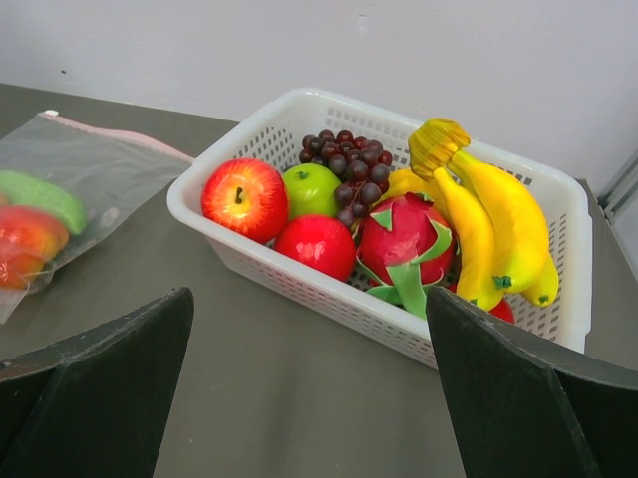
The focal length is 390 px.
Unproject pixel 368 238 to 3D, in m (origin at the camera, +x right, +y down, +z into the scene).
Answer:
(0.046, -0.004, 0.364)

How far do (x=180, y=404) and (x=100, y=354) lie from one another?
0.268m

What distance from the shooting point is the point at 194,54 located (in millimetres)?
539

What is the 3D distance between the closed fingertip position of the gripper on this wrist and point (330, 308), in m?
0.208

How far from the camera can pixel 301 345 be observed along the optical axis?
36.5cm

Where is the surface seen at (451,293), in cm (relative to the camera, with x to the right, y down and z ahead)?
(4.5, 1.7, 13.4)

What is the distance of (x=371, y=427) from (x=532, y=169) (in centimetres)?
31.2

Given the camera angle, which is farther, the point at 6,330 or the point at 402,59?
the point at 402,59

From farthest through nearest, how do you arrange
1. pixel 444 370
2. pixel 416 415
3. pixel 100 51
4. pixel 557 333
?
pixel 100 51 → pixel 416 415 → pixel 557 333 → pixel 444 370

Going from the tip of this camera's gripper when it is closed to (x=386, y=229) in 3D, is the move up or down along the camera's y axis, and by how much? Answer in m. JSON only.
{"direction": "up", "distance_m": 0.032}

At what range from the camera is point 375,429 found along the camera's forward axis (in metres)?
0.322

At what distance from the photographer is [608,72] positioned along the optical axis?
0.477 m

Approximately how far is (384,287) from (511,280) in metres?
0.109

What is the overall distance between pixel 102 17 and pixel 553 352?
644mm

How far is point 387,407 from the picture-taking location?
0.334 m

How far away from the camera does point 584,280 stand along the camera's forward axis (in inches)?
12.38

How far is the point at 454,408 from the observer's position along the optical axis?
12.0cm

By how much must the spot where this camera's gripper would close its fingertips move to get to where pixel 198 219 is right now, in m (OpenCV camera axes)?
(-0.093, -0.039, 0.167)

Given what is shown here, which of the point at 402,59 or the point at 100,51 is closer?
the point at 402,59

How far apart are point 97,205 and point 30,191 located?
6.4cm

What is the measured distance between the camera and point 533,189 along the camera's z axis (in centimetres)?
42.2

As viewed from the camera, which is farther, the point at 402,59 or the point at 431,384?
the point at 402,59

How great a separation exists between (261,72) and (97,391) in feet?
1.755

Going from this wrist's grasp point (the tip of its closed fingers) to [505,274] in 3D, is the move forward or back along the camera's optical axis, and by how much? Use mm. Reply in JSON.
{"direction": "forward", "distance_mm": 110}

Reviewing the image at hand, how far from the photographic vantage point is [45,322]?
1.169ft

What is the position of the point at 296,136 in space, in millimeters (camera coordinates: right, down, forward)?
(-28, -131, 485)

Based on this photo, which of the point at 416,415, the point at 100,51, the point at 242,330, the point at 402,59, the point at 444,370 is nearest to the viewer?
the point at 444,370
